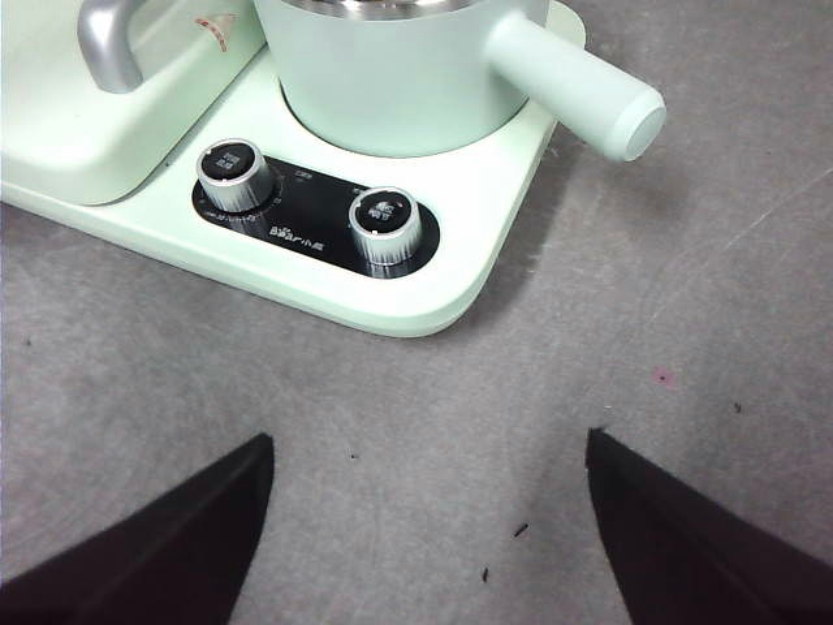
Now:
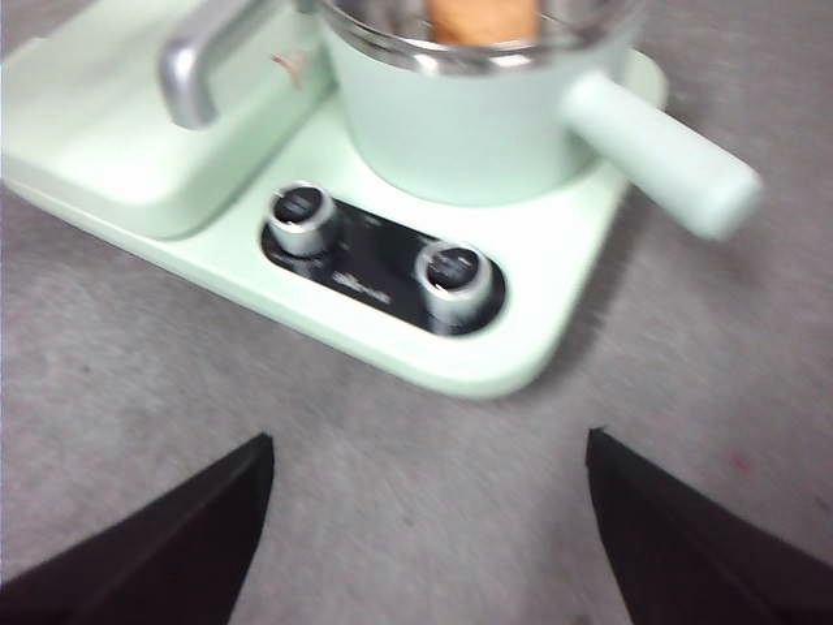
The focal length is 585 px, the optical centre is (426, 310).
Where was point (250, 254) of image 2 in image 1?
[184, 214]
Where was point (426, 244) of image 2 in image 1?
[358, 193]
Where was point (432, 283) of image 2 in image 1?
[367, 229]
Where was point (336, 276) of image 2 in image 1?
[271, 229]
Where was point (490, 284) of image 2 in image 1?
[420, 225]
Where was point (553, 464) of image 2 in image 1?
[493, 396]
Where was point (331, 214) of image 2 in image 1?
[260, 168]
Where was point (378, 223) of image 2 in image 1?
[309, 176]
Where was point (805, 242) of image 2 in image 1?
[722, 177]
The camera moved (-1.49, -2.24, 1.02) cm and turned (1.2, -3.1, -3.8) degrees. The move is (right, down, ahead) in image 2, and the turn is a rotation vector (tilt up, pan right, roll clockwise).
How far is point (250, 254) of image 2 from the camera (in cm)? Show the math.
Match in image 1: (184, 214)
Lens distortion: small
With the camera's turn undone = (184, 214) rotated by (-1.2, 3.1, 3.8) degrees = (227, 214)
Disparity in y = 214 - 254 = -40 px
Pixels from centre = 214 - 310 = -96 px
Depth = (focal length * move down - pixels from centre * move ahead) / disparity = (585 * (-2.24) - (-96) * 1.02) / (-40) = (-1310.4 - (-97.92)) / (-40) = -1212.48 / (-40) = 30.3 cm
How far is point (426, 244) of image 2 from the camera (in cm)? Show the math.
Match in image 1: (358, 193)
Lens distortion: small
With the camera's turn undone = (358, 193) rotated by (-1.2, 3.1, 3.8) degrees = (398, 203)
Disparity in y = 203 - 244 = -41 px
Pixels from centre = 203 - 310 = -107 px
Depth = (focal length * move down - pixels from centre * move ahead) / disparity = (585 * (-2.24) - (-107) * 1.02) / (-41) = (-1310.4 - (-109.14)) / (-41) = -1201.26 / (-41) = 29.3 cm
